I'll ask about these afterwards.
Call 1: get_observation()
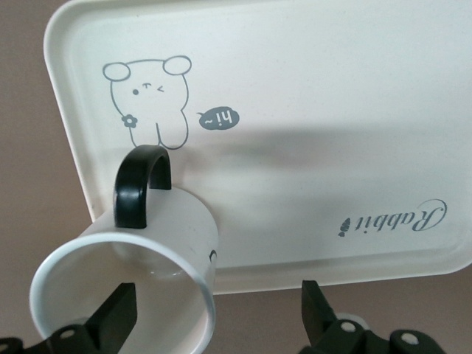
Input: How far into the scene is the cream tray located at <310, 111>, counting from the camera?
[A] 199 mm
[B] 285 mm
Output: [A] 199 mm
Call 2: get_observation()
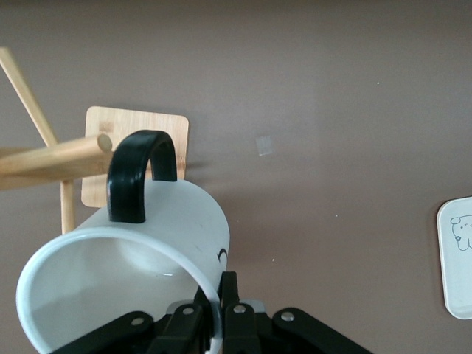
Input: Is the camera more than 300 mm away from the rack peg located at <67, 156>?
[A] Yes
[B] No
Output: [B] No
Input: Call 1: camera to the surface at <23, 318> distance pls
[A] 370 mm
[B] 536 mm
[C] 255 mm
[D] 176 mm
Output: [C] 255 mm
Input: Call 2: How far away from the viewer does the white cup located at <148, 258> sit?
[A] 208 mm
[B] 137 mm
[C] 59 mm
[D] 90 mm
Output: [A] 208 mm
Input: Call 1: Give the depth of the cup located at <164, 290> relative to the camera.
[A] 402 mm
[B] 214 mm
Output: [B] 214 mm
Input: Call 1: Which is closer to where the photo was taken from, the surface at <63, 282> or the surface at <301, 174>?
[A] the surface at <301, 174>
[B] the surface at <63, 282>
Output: [B] the surface at <63, 282>
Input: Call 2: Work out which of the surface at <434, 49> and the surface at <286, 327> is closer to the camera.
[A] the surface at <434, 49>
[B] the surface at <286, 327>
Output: [B] the surface at <286, 327>
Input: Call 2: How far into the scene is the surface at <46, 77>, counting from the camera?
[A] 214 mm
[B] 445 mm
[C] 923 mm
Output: [B] 445 mm
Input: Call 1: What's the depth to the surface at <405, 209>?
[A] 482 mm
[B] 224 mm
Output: [B] 224 mm
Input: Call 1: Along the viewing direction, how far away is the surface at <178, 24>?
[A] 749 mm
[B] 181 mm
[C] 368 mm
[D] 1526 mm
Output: [B] 181 mm
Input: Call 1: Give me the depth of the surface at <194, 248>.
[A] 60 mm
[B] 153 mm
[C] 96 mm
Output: [B] 153 mm
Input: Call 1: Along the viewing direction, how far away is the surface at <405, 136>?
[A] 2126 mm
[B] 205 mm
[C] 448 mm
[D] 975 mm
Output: [B] 205 mm
